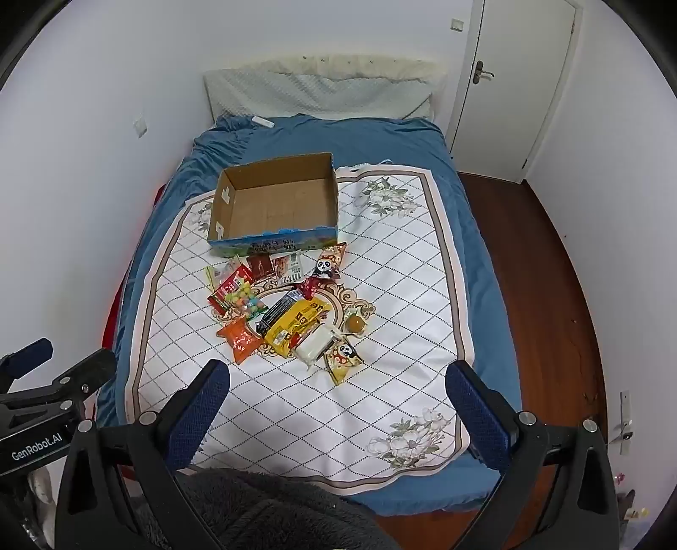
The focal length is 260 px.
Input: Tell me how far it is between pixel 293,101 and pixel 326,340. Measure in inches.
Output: 59.3
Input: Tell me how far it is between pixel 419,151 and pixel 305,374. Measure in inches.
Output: 46.7
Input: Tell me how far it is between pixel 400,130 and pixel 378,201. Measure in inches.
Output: 36.2
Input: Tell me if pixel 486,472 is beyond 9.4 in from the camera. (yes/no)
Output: yes
